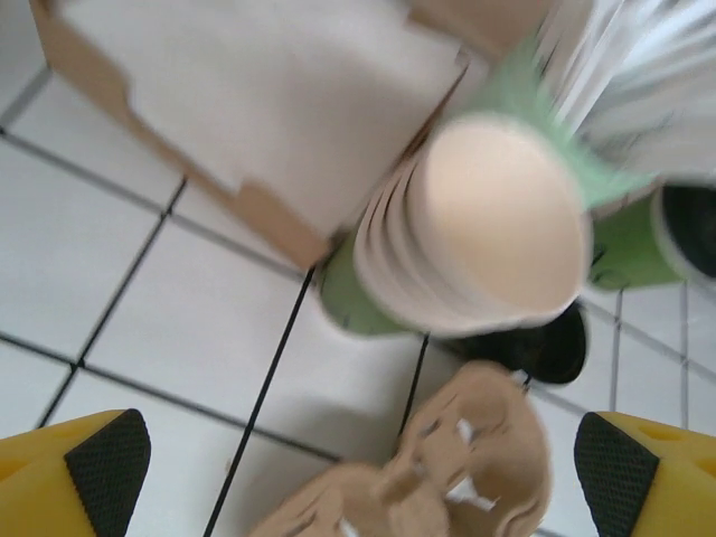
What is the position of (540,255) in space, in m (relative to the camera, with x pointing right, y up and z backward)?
(0.084, 0.007, -0.199)

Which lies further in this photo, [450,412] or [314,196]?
[450,412]

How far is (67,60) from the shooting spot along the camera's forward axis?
25.1 centimetres

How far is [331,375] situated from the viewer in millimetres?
291

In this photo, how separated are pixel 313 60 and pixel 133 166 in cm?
13.8

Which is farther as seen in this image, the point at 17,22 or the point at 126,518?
the point at 17,22

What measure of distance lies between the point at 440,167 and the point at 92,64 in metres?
0.202

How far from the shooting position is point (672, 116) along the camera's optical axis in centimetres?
19.1

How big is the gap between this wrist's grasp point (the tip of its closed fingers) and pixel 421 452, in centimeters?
22.8

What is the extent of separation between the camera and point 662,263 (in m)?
0.334

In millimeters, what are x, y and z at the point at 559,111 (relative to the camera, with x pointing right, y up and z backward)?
(96, 75, -206)

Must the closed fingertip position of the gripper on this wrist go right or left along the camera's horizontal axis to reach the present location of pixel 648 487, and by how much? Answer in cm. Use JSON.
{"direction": "right", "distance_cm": 4.7}

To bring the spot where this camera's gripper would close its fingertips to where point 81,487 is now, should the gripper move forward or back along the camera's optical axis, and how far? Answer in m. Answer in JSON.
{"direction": "back", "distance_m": 0.020}

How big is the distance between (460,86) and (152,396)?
32.1 centimetres

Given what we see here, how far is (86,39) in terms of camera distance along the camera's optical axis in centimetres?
24.1

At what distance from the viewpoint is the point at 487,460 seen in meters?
0.315

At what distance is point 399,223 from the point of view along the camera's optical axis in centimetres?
18.3

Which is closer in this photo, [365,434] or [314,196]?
[314,196]

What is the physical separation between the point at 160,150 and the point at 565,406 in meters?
0.364

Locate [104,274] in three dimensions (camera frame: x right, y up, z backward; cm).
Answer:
(-14.4, -0.2, -25.1)

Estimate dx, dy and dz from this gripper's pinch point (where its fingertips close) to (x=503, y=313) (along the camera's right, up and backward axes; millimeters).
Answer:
(55, 18, -75)

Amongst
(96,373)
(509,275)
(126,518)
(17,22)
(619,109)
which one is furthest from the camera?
(17,22)

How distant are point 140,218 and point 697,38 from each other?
32.8cm

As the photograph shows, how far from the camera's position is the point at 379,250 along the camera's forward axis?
0.645 ft

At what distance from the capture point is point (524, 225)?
0.207 metres

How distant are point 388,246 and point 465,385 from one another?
0.443 feet

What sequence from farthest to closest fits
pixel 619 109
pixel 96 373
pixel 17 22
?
pixel 17 22
pixel 96 373
pixel 619 109
